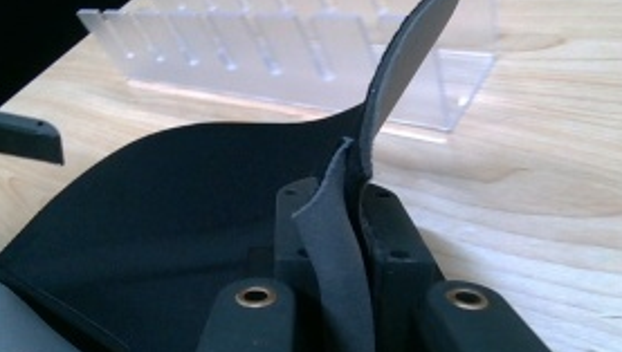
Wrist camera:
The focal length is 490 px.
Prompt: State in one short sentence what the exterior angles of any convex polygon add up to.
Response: They add up to 360 degrees.

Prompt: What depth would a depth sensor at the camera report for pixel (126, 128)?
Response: 368 millimetres, roughly.

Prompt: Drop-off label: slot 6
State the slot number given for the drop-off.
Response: Slot 6

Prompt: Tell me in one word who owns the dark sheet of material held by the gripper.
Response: Unknown

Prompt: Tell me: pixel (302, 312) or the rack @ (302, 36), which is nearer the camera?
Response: Pixel (302, 312) is closer.

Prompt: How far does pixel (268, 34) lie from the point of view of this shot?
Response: I'd say 278 millimetres.

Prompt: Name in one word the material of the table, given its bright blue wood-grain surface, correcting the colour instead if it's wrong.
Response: Beige

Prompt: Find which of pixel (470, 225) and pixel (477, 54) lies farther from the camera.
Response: Pixel (477, 54) is further away.

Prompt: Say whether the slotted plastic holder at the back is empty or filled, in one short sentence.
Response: The slotted plastic holder looks empty.

